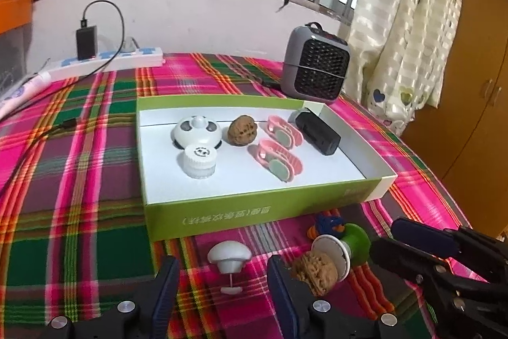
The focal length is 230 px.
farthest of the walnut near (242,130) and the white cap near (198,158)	the walnut
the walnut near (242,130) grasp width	0.028 metres
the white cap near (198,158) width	0.026 metres
